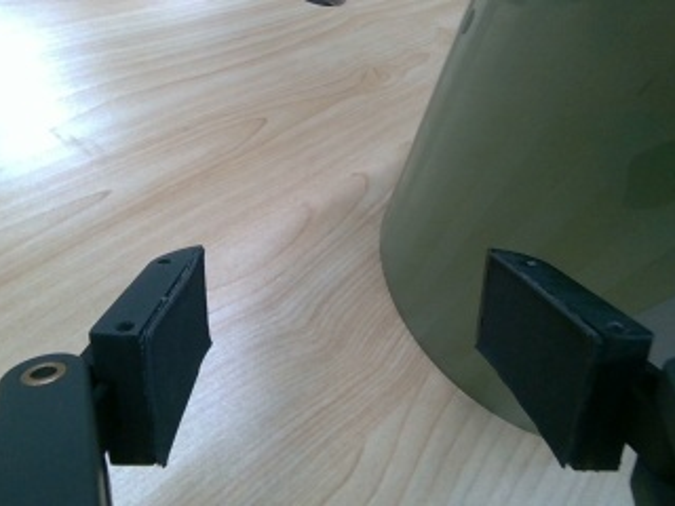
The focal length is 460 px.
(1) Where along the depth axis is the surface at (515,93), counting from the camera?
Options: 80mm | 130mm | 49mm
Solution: 130mm
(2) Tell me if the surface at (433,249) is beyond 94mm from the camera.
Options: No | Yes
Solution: Yes
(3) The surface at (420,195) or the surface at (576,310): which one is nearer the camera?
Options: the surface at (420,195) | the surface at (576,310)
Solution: the surface at (576,310)
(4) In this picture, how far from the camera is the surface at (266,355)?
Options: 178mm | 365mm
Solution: 178mm
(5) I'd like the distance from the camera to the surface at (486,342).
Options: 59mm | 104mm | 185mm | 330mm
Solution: 104mm
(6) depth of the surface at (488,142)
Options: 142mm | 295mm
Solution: 142mm
